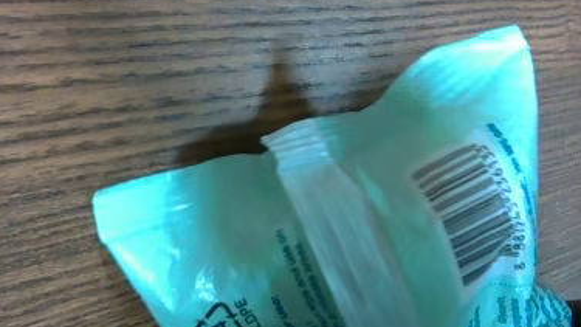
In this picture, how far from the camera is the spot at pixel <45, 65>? 0.084 m
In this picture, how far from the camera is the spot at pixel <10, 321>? 0.081 m
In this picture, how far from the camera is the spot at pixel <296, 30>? 0.111 m
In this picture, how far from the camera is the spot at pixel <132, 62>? 0.092 m
